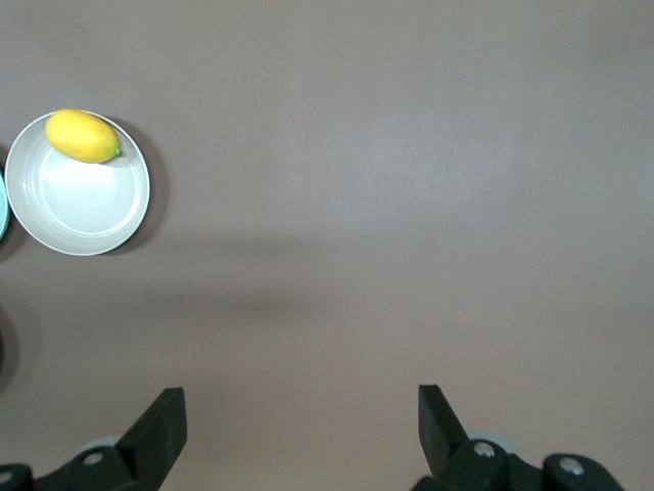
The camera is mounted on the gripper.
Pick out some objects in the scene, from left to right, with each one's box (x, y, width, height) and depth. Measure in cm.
teal plate: [0, 172, 10, 67], 55.2 cm
white plate: [5, 114, 145, 142], 55.9 cm
yellow lemon: [45, 108, 76, 55], 49.1 cm

